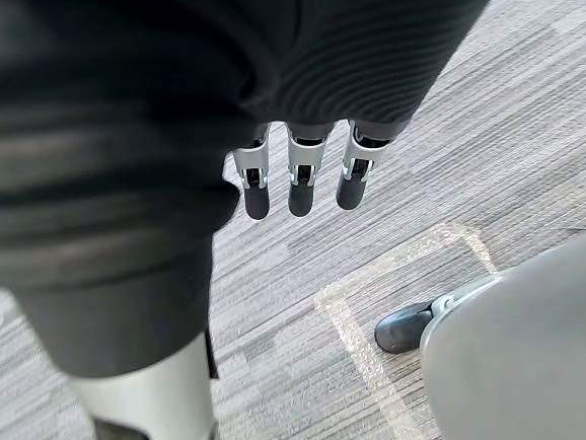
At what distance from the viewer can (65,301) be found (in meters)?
0.05

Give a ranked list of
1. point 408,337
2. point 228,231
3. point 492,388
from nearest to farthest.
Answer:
1. point 492,388
2. point 408,337
3. point 228,231

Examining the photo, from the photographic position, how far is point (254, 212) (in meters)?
0.18

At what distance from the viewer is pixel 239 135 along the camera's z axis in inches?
2.14

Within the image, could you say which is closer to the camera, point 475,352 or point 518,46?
point 475,352

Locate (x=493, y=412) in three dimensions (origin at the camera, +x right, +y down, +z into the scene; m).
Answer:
(0.090, 0.087, 0.138)

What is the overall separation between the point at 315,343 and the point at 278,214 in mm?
269

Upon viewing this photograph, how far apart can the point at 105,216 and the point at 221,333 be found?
25.56 inches

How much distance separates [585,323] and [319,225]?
521 millimetres

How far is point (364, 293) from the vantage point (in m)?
0.58

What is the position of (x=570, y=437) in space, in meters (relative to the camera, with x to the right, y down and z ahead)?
(0.101, 0.079, 0.109)

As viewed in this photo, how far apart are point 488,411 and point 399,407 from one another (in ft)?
1.49

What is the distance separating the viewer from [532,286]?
128mm

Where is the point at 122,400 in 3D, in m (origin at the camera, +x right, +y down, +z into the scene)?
(-0.034, 0.036, 0.058)

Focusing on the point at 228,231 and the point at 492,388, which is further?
the point at 228,231

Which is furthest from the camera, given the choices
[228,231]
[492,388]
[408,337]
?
[228,231]

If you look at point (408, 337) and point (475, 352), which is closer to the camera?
point (475, 352)

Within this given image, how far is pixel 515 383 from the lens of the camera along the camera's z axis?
0.418 feet

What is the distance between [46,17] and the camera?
33 millimetres

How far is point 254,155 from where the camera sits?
13.4cm

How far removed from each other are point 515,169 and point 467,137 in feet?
0.32

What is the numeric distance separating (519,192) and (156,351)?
2.125 feet

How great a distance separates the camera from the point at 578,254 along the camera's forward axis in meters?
0.12
